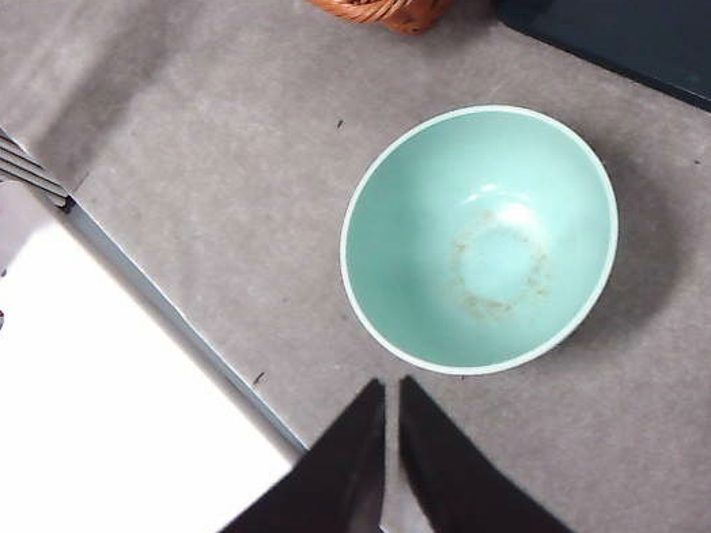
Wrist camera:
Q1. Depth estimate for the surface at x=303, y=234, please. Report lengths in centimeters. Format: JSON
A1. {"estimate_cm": 36.1}

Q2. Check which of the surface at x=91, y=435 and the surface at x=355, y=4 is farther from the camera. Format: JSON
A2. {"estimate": "surface at x=91, y=435"}

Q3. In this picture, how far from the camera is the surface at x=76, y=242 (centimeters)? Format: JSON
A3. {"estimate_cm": 44.5}

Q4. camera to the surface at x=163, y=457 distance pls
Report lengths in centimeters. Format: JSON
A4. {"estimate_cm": 36.0}

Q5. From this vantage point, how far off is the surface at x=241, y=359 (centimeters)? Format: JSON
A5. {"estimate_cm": 35.6}

